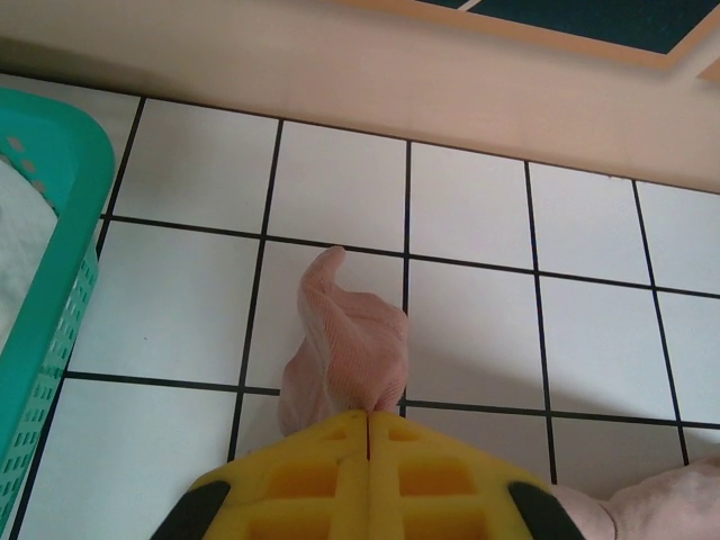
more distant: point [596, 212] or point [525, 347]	point [596, 212]
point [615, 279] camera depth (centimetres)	33.8
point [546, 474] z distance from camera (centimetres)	27.8
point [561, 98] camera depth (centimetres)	30.2
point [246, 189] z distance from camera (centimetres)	30.9
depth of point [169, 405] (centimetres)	25.3
